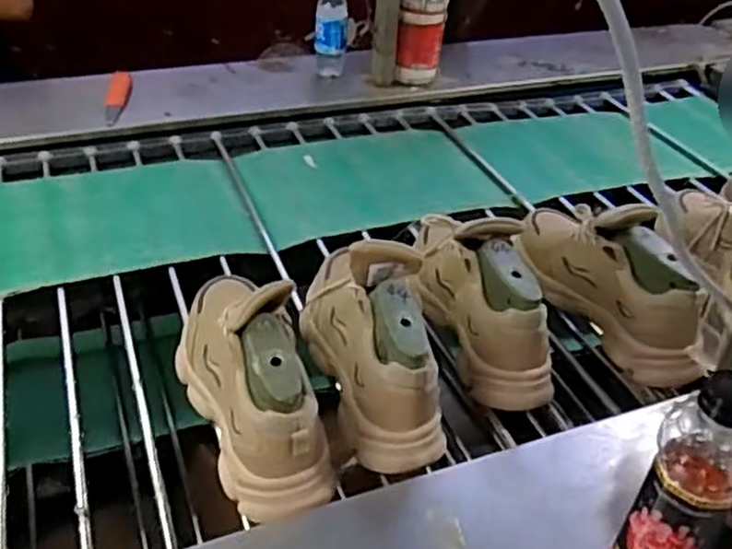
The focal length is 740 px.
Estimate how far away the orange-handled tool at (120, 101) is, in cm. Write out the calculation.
Edge pixels: (125, 71), (109, 125)
Physical size across the line of sight ~ 10.4 cm
Size in the image = sqrt((125 - 109)**2 + (125 - 71)**2) = 56 px
Depth = focal length * physical size / size in the image = 740 * 10.4 / 56 = 137.4 cm
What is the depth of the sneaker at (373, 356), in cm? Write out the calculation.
Edge pixels: (355, 242), (391, 474)
Physical size across the line of sight ~ 25.5 cm
Size in the image = sqrt((391 - 355)**2 + (474 - 242)**2) = 235 px
Depth = focal length * physical size / size in the image = 740 * 25.5 / 235 = 80.3 cm
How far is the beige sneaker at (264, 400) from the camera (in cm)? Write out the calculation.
Edge pixels: (221, 275), (275, 520)
Physical size across the line of sight ~ 25.5 cm
Size in the image = sqrt((275 - 221)**2 + (520 - 275)**2) = 251 px
Depth = focal length * physical size / size in the image = 740 * 25.5 / 251 = 75.2 cm
